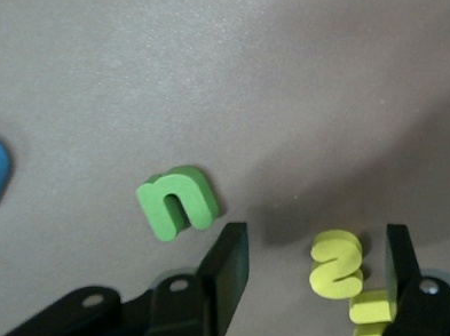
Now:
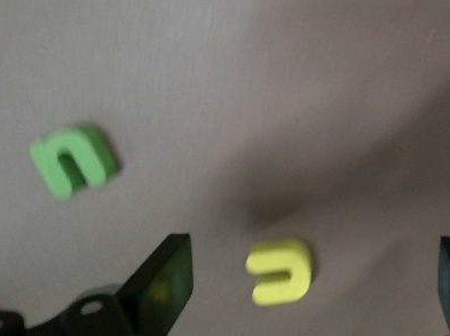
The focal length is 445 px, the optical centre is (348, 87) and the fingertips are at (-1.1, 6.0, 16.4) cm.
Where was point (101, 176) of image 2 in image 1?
[207, 217]
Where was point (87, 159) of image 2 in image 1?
[192, 199]
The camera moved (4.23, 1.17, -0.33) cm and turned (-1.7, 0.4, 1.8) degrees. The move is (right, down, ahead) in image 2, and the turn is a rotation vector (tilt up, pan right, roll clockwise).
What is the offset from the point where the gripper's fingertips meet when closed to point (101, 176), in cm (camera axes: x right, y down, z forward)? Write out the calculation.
In image 1: (207, 217)
Lens distortion: small
With the camera's turn undone = (207, 217) rotated by (1.7, -0.4, -1.8) degrees = (209, 207)
Disparity in x = 209 − 101 = 108 px
Pixels from centre = 209 − 348 = -139 px
Depth = (focal length × move right − pixels from centre × move ahead) / disparity = (445 × 4.23 − (-139) × (-0.33)) / 108 = (1882.35 − 45.87) / 108 = 1836.48 / 108 = 17.0 cm
Right of the camera = (x − centre x) × depth / focal length = (101 − 348) × 17.0 / 445 = -9.4 cm
Down from the camera = (y − centre y) × depth / focal length = (176 − 87) × 17.0 / 445 = 3.4 cm
From the fingertips = (right, down, depth) − fingertips = (-9.4, 3.4, 17.0) − (-1.1, 6.0, 16.4) = (-8.3, -2.6, 0.6) cm
Between the fingers? no
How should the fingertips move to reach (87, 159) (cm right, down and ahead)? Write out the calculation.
In image 1: (192, 199)
Lens distortion: small
With the camera's turn undone = (192, 199) rotated by (1.7, -0.4, -1.8) degrees = (193, 190)
Disparity in x = 193 − 87 = 106 px
Pixels from centre = 193 − 348 = -155 px
Depth = (focal length × move right − pixels from centre × move ahead) / disparity = (445 × 4.23 − (-155) × (-0.33)) / 106 = (1882.35 − 51.15) / 106 = 1831.2 / 106 = 17.3 cm
Right of the camera ≈ -10.3 cm
Down from the camera ≈ 2.8 cm
From the fingertips = (right, down, depth) − fingertips = (-10.3, 2.8, 17.3) − (-1.1, 6.0, 16.4) = (-9.2, -3.2, 0.9) cm
Between the fingers? no
